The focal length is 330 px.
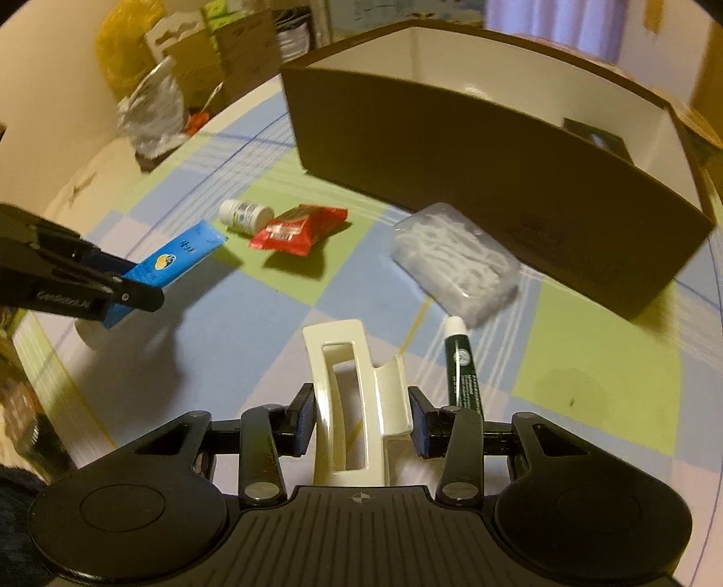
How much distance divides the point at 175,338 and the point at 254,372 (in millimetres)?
76

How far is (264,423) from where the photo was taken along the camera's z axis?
84mm

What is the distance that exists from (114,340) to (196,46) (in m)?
1.118

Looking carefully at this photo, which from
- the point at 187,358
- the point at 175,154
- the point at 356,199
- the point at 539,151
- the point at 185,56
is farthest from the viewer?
the point at 185,56

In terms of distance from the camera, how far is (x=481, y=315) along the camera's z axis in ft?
0.697

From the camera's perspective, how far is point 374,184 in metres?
0.278

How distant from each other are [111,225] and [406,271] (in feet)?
1.145

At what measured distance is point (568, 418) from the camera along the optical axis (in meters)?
0.173

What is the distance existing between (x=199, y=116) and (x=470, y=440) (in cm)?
120.3

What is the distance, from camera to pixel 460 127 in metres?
0.183

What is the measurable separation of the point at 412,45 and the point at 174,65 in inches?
35.97

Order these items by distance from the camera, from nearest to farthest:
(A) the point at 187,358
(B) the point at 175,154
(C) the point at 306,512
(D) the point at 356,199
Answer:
(C) the point at 306,512 → (A) the point at 187,358 → (D) the point at 356,199 → (B) the point at 175,154

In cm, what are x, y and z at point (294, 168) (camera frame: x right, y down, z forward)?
(-6.4, -14.3, 32.9)

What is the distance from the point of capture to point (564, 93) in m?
0.278

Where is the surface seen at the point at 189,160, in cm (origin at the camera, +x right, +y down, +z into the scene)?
(-21.9, -19.0, 37.1)

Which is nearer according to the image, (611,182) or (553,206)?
(611,182)

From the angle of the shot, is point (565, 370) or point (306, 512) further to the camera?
point (565, 370)

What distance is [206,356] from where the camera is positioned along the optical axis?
0.723 ft

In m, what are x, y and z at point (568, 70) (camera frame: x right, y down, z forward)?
(0.244, -0.267, 0.251)

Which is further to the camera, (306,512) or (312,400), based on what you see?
(312,400)

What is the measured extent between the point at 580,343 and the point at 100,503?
26.0 cm

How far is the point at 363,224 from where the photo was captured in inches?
10.79

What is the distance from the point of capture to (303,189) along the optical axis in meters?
0.307
